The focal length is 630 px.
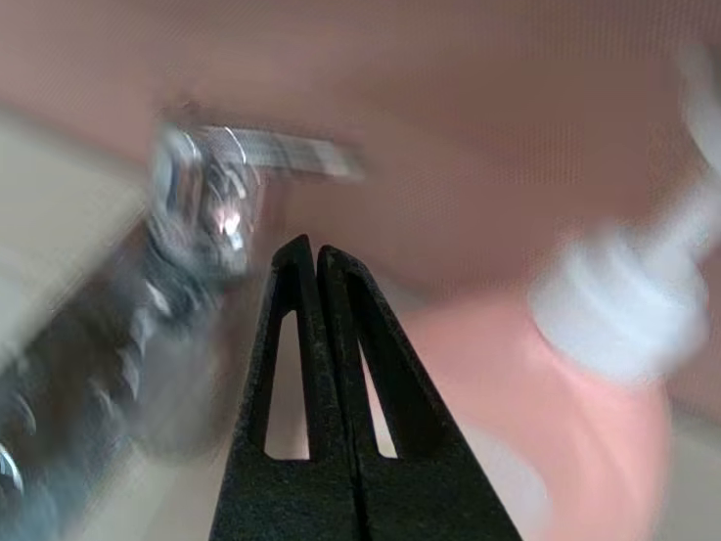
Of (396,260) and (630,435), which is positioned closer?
(630,435)

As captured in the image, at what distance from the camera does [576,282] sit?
14.6 centimetres

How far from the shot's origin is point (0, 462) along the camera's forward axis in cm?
13.0

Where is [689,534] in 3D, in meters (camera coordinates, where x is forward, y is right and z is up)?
(0.258, 0.126, -0.103)

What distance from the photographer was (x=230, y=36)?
0.216 m

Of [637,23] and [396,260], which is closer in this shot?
[637,23]

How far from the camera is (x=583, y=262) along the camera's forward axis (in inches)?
5.75

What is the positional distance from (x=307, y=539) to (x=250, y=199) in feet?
0.415

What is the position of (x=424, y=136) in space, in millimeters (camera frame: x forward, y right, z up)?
(219, 20, 45)

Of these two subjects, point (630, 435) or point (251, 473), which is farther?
point (630, 435)

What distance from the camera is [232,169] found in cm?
17.6

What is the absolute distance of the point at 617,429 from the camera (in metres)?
0.151

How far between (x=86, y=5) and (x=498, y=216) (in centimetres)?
16.8

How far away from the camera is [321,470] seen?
0.258 ft

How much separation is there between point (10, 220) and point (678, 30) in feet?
0.906

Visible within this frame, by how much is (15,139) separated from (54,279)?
0.076 metres

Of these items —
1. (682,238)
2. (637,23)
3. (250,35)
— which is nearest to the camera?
(682,238)

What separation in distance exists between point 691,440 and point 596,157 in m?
0.116

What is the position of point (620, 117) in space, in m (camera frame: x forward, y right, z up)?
(0.198, 0.076, 0.045)

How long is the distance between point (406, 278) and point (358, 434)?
0.173m

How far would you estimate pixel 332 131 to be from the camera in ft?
0.744

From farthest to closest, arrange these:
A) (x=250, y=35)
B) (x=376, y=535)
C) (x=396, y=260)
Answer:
1. (x=396, y=260)
2. (x=250, y=35)
3. (x=376, y=535)

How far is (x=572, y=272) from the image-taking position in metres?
0.147
